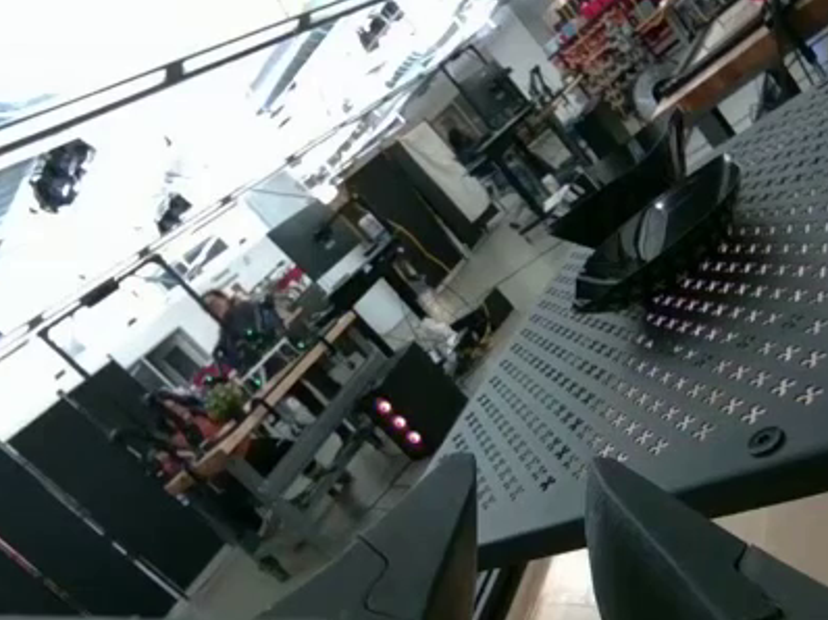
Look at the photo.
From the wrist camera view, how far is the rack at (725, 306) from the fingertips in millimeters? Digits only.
173
